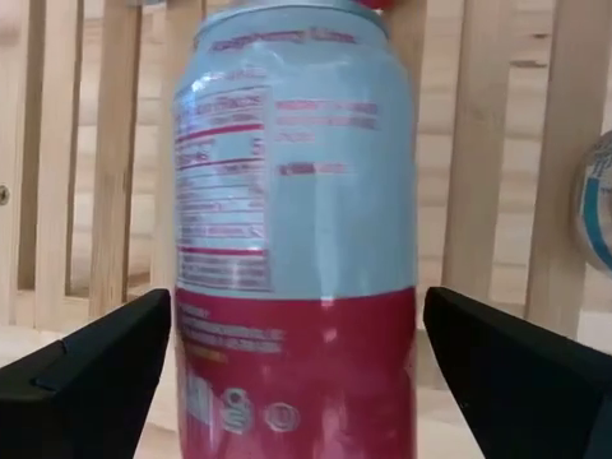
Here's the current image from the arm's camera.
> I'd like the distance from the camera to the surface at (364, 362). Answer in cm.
8.0 centimetres
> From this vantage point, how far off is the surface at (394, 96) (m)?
0.085 metres
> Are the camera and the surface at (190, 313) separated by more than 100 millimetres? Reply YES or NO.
NO
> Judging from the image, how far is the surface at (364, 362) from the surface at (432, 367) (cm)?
7.4 centimetres
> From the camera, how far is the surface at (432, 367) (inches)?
5.7 inches
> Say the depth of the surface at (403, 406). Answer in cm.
8.7 centimetres
